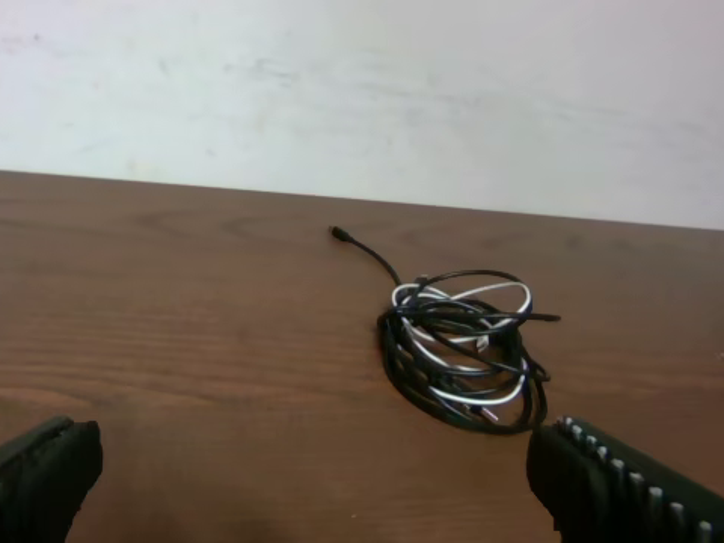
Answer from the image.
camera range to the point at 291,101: 22 inches
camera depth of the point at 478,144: 25 inches
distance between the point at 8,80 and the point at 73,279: 10 inches
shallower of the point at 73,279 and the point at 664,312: The point at 73,279
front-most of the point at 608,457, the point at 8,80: The point at 608,457
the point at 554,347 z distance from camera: 18 inches
